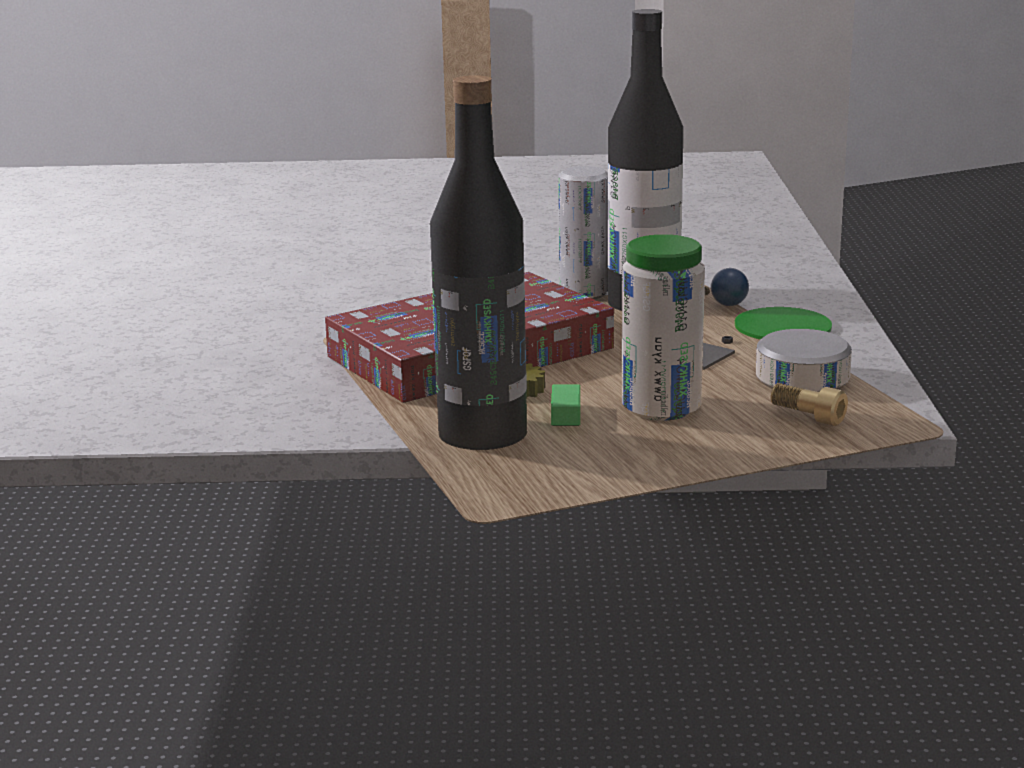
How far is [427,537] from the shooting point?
8.797 feet

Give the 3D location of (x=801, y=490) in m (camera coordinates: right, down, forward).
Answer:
(0.521, 0.192, 2.823)

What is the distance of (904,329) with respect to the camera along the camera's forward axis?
141.82 inches

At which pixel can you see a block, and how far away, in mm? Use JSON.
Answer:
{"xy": [566, 405], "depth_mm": 1339}

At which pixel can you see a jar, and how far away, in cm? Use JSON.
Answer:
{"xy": [662, 326], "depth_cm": 131.5}

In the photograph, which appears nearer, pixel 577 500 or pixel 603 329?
pixel 577 500

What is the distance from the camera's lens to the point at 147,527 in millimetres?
2739

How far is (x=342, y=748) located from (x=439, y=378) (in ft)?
3.159

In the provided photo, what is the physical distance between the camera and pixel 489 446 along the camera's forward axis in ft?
4.272

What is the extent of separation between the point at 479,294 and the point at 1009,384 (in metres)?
2.288

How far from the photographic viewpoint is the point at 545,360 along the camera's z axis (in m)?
1.478

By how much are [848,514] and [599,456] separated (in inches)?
60.69

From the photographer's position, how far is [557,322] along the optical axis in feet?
4.831

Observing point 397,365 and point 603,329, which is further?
point 603,329

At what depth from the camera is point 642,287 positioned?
130.9 cm

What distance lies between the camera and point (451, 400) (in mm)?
1296

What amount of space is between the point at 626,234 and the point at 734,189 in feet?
1.742

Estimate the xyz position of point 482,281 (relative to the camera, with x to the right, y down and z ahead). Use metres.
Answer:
(-0.024, -0.082, 1.249)

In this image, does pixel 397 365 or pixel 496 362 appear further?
pixel 397 365
